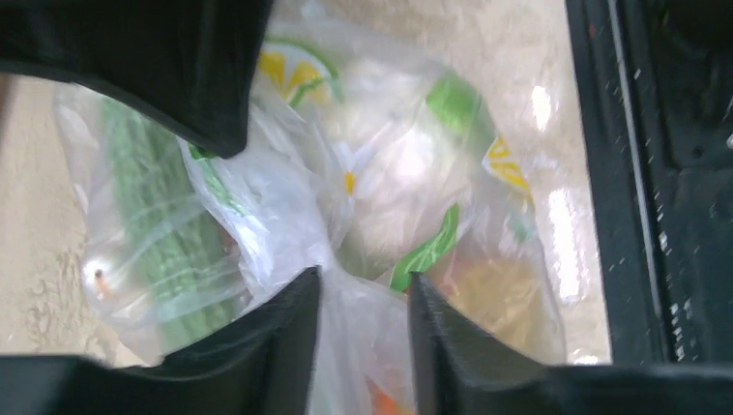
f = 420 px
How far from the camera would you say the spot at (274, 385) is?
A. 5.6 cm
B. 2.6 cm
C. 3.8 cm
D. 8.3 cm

D.

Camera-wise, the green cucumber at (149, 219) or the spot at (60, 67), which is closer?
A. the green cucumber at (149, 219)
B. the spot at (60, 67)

B.

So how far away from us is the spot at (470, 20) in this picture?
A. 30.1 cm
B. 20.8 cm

A.

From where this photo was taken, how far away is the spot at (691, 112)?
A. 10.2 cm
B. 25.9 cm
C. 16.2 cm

B.

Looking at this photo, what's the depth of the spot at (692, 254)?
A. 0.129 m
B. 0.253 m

B.

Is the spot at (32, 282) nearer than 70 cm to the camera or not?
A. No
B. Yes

B.

